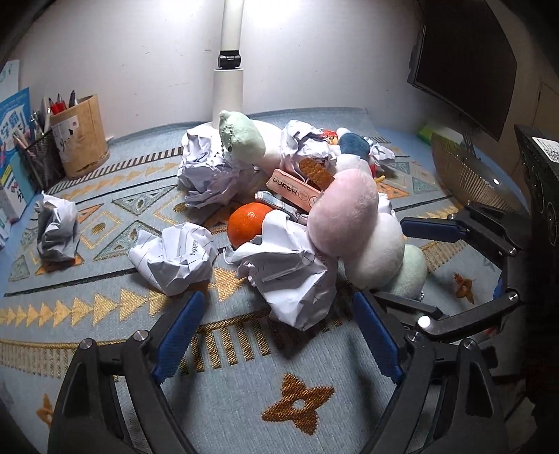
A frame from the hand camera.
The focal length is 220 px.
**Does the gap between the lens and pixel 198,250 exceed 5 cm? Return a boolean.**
true

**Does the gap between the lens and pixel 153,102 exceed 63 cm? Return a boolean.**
false

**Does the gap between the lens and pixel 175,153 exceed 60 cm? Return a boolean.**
false

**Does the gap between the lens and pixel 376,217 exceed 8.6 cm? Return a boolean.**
true

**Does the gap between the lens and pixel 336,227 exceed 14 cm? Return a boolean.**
false

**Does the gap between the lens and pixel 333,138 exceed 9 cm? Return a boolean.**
true

